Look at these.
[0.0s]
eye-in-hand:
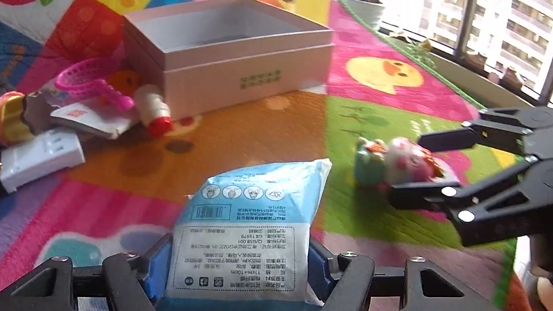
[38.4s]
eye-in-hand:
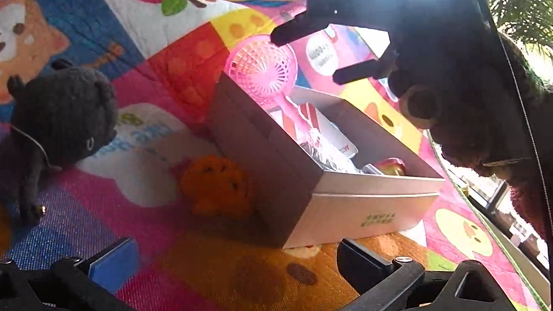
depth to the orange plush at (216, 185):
22.8 centimetres
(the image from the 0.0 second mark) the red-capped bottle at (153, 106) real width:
2.6 centimetres
